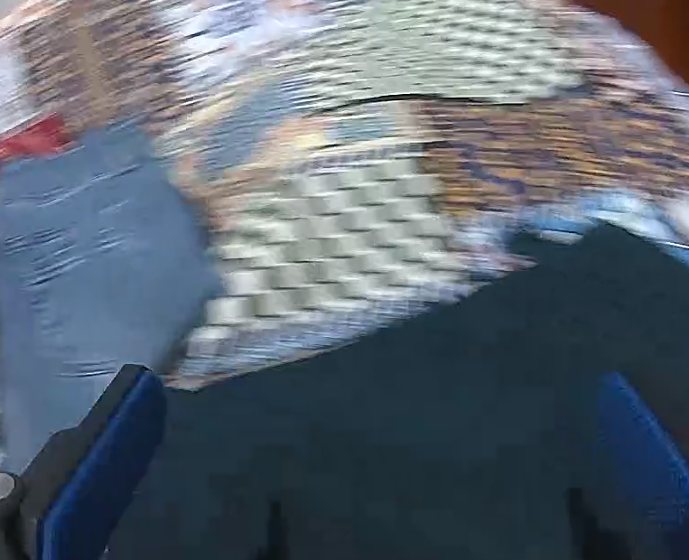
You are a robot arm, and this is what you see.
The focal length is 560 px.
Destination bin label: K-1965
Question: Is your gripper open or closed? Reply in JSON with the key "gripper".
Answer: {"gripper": "open"}

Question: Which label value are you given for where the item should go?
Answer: K-1965

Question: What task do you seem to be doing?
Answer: You seem to be handling pieces of cloth or clothing on a bed.

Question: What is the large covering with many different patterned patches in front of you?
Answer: It looks like a patchwork quilt or bedspread.

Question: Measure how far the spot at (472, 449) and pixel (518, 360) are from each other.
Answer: 5.9 cm

